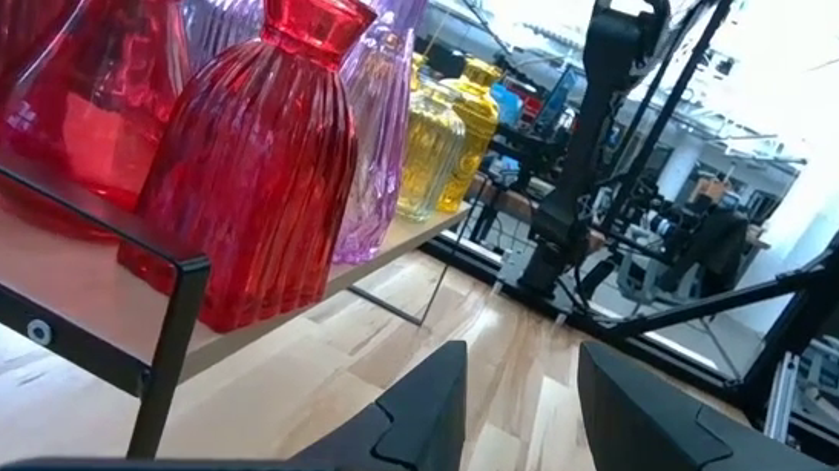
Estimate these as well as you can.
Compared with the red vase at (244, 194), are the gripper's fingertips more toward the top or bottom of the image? The gripper's fingertips are nearer the bottom of the image than the red vase at (244, 194).
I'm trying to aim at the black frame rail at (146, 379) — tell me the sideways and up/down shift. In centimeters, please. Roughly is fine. It needs 10 centimeters left and 2 centimeters down.
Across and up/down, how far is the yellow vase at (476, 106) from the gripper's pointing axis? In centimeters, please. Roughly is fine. Move 2 centimeters left and 5 centimeters up.
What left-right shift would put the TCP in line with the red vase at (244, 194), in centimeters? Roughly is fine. Best guess: 9 centimeters left.
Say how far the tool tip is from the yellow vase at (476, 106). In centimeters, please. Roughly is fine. Approximately 33 centimeters.
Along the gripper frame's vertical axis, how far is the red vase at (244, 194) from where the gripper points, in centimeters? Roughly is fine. Estimate: 3 centimeters up.
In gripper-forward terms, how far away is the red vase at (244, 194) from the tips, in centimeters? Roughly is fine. 6 centimeters in the pointing direction.
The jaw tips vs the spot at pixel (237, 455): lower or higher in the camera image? In the camera image, the jaw tips appear higher than the spot at pixel (237, 455).
